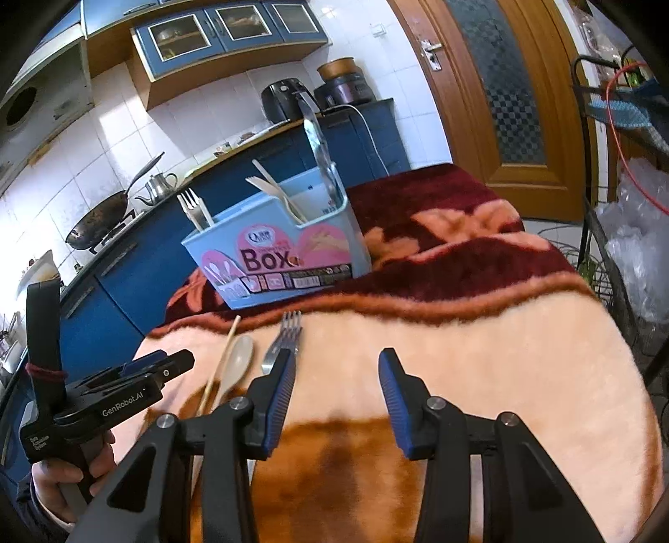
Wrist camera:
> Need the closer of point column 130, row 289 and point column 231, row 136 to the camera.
Point column 130, row 289, by the look of it.
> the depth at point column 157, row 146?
Looks like 888 mm.
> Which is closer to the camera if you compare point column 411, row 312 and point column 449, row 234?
Point column 411, row 312.
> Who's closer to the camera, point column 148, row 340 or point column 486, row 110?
point column 148, row 340
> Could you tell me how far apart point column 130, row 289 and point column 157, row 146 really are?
Just about 807 mm.
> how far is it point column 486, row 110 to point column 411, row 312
Just about 1285 mm.
